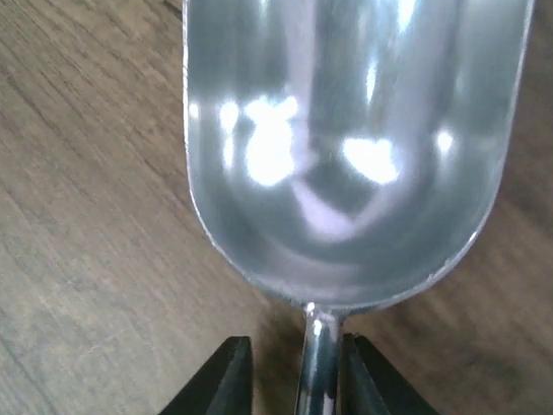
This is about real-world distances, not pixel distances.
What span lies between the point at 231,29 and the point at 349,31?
35 mm

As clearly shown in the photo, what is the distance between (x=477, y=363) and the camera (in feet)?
0.312

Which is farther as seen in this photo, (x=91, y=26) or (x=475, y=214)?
(x=91, y=26)

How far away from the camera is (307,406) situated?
3.49 inches

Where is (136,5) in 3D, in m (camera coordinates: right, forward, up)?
(-0.045, 0.130, 0.065)

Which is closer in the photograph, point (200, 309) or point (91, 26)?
point (200, 309)

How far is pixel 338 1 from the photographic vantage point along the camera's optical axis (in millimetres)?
111

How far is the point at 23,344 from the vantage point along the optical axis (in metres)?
0.111

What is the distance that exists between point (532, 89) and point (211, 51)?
9.3 cm

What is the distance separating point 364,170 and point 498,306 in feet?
0.160

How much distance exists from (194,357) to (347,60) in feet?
0.299

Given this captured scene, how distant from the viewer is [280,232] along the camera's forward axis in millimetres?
108

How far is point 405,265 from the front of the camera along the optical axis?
95 millimetres

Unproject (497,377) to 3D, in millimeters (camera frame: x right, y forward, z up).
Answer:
(54, 94, -42)

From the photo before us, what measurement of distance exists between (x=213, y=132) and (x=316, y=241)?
4.4 centimetres

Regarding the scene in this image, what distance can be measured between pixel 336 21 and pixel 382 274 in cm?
7.1

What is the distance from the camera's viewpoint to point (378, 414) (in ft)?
0.199

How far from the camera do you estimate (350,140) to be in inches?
4.27

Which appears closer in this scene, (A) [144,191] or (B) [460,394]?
(B) [460,394]

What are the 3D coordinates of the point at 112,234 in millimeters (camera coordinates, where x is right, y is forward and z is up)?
(-47, 115, -8)

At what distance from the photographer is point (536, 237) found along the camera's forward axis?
0.099 m
